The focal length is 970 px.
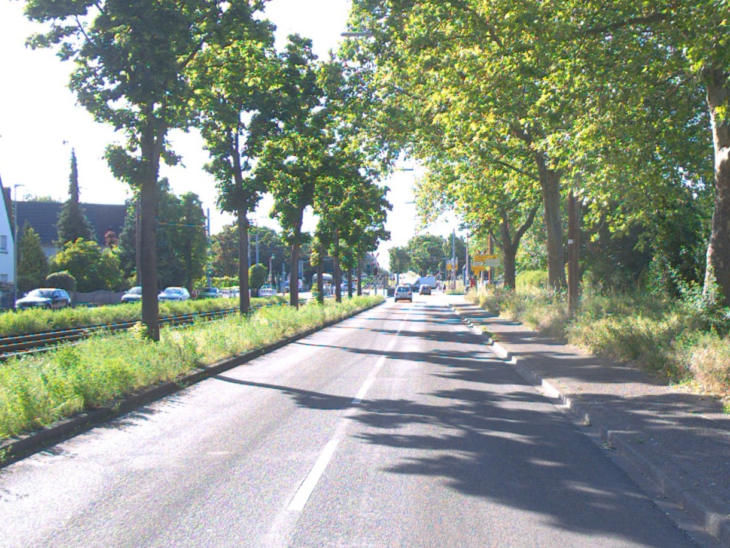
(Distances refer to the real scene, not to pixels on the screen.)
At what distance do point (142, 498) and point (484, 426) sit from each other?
437 centimetres

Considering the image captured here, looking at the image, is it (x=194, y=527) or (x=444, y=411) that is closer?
(x=194, y=527)

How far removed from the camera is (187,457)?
882 centimetres

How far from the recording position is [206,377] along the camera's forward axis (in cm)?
1609

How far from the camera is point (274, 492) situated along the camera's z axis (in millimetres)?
7237

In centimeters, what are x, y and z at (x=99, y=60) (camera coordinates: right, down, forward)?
(-428, -328, 1608)

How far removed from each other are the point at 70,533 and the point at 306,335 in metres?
22.9

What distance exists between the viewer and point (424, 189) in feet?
189

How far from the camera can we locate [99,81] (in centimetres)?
1681

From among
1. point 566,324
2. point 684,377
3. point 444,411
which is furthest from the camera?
point 566,324

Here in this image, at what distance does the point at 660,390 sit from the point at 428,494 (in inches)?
261

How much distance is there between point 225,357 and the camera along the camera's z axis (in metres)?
18.7

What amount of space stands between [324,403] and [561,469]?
5002 mm

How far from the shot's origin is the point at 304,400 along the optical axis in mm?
12867

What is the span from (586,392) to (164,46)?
8500 millimetres

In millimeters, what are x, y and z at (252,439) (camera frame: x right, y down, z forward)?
(-1098, 1553, 9628)

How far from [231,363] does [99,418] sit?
7358mm

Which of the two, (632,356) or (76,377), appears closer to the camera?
(76,377)

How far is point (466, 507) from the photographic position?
6.67 m

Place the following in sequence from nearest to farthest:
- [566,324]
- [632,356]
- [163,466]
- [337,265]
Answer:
[163,466], [632,356], [566,324], [337,265]

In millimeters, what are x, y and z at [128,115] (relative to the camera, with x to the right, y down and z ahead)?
(-4202, -2689, 17720)

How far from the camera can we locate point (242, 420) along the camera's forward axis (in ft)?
36.0

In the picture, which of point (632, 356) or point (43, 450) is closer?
point (43, 450)
